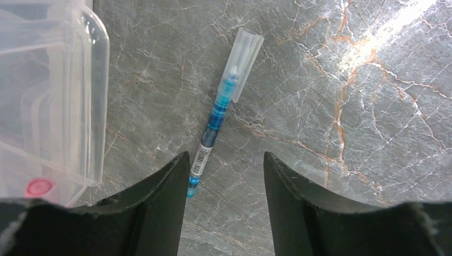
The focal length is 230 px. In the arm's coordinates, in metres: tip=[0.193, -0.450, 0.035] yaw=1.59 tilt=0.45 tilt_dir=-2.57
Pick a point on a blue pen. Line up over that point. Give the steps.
Blue pen: pixel (248, 41)
Going straight down, the gripper lands at: (234, 139)
Offset right in the image ≈ 0.009 m
Offset up in the image ≈ 0.070 m
Image right, in the arm's axes = (cos(yaw), sin(yaw)) = (cos(1.59), sin(1.59)) = (-0.019, 1.000)
Image up, in the arm's axes = (-sin(yaw), cos(yaw)) = (-1.000, -0.019)
Move = offset right × image right + offset up × image up = 0.009 × (-0.019, 1.000) + 0.070 × (-1.000, -0.019) = (-0.070, 0.008) m
Target = tip + move = (0.193, -0.450) + (-0.070, 0.008) = (0.123, -0.442) m
Length of the move = √((-0.070)² + 0.008²) = 0.070 m
Lined up to begin with (within 0.02 m)? 0.070 ≥ 0.02, so no
